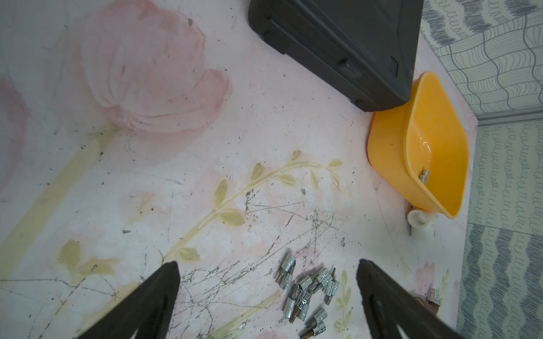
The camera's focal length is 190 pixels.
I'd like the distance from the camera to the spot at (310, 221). Approx. 25.2 centimetres
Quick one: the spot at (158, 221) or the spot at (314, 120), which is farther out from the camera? The spot at (314, 120)
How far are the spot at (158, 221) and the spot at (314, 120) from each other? Approx. 20.6 centimetres
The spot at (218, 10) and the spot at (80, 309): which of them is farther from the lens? The spot at (218, 10)
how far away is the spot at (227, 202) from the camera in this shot Approx. 19.3 centimetres
